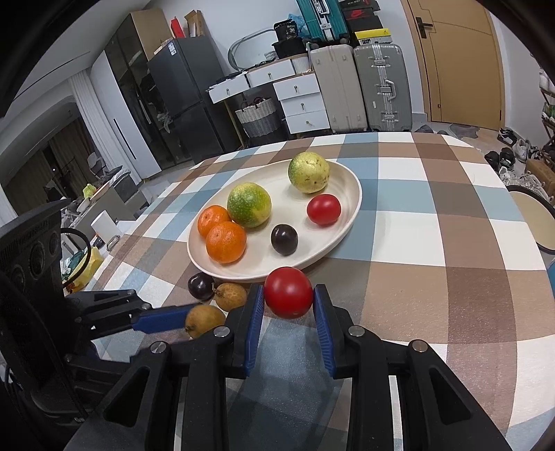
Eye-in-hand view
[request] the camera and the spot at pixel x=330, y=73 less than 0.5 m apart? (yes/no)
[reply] no
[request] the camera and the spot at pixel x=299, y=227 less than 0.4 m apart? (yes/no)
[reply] yes
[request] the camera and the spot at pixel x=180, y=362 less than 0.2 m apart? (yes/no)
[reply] yes
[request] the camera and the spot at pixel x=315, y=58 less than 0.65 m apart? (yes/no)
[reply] no
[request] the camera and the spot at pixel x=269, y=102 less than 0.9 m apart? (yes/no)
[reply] no
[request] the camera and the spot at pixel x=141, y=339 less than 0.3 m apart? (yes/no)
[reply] yes
